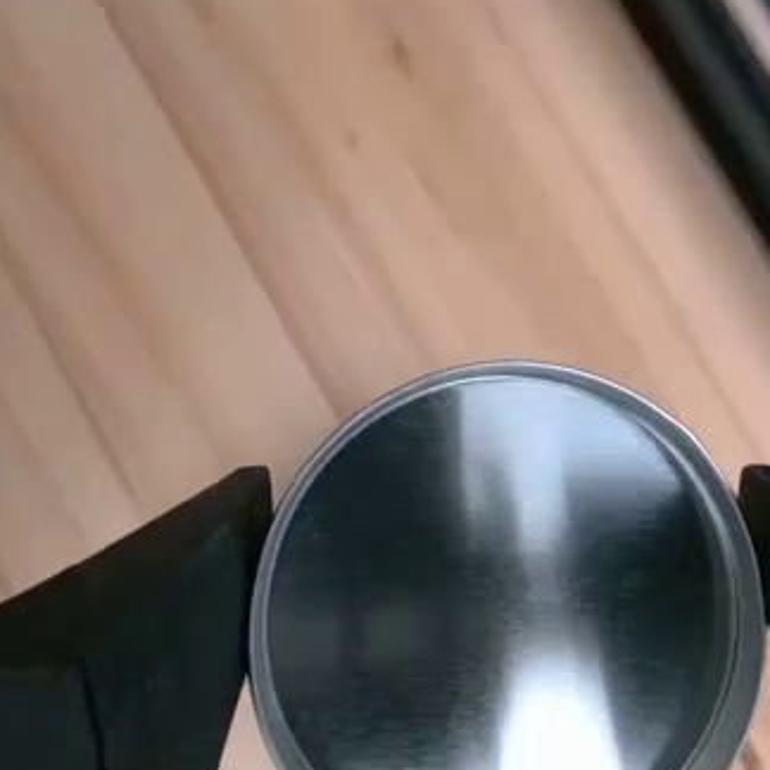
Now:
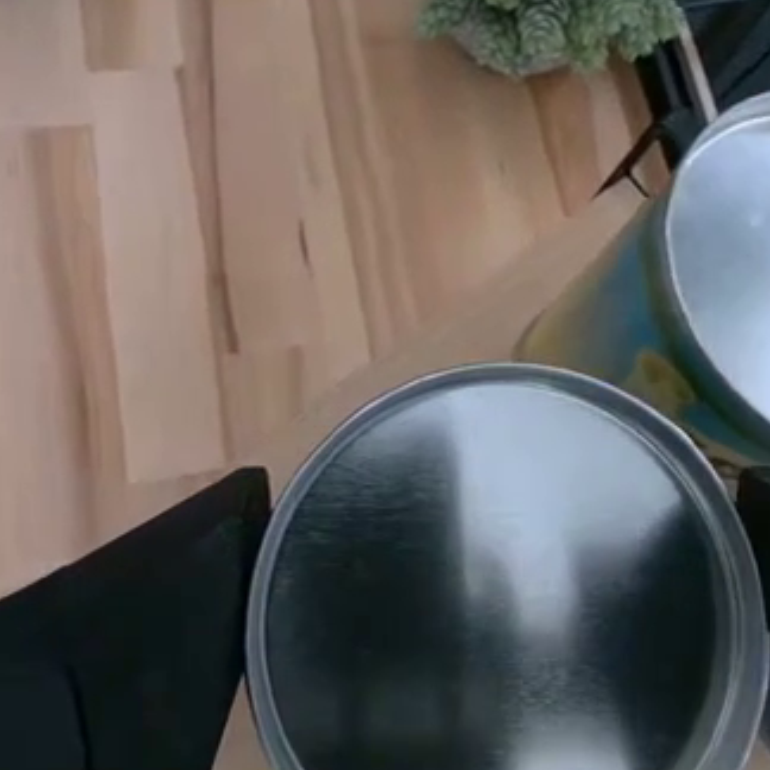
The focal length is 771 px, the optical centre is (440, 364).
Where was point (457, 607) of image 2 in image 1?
moved
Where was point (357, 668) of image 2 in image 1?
moved
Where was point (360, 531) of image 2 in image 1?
moved
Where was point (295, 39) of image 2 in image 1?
out of view
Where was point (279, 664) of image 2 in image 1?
on the gripper
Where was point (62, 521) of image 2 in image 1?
out of view
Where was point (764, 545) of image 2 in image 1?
on the gripper
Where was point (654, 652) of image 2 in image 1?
moved
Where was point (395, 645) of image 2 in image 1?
moved
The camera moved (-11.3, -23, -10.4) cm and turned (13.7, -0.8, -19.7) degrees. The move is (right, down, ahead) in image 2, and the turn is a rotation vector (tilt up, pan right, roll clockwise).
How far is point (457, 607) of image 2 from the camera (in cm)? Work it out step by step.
Same point in image 1: it moved, so can't triangulate
Estimated depth ≈ 10.1 cm
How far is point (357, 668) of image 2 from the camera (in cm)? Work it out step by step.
Same point in image 1: it moved, so can't triangulate
Estimated depth ≈ 9.8 cm
